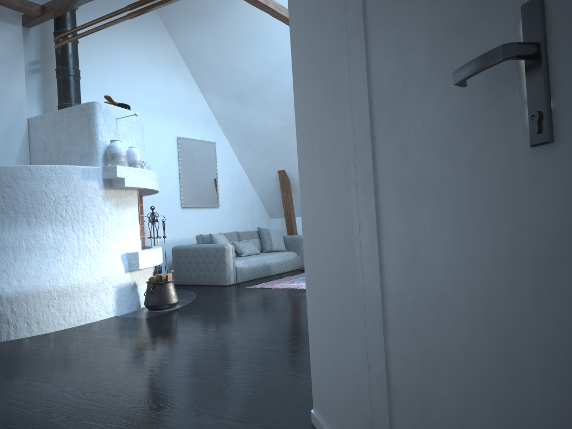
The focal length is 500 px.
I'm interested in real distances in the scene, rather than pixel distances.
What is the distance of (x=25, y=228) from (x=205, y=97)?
4863 mm

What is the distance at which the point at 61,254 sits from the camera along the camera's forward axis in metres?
4.83

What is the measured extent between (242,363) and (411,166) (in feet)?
7.74

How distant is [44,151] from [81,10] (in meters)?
2.36

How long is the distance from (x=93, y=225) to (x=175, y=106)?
3.69 meters

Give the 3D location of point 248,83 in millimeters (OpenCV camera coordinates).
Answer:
(-628, -2215, 8377)

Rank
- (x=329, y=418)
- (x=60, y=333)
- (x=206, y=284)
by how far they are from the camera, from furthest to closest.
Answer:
(x=206, y=284) > (x=60, y=333) > (x=329, y=418)

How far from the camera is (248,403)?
97.3 inches

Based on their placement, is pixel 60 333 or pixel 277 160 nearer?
pixel 60 333

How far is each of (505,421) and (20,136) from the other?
6203 mm

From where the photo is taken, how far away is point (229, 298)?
5974mm

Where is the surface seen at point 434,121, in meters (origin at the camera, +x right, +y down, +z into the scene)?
(0.31, -0.20, 1.04)

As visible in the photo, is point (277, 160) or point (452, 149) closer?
point (452, 149)

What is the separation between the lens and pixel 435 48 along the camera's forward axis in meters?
1.02

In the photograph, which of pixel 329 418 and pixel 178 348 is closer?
pixel 329 418

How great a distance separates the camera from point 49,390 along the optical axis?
9.43ft

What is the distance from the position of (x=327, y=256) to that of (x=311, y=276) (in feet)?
0.84

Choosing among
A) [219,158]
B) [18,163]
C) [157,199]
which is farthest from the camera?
[219,158]

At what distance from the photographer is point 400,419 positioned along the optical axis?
1.30m

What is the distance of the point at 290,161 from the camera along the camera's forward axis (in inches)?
364

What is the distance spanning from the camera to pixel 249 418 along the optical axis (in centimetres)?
227

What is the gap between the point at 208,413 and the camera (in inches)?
93.4

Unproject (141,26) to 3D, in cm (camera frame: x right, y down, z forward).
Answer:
(-227, -295, 776)
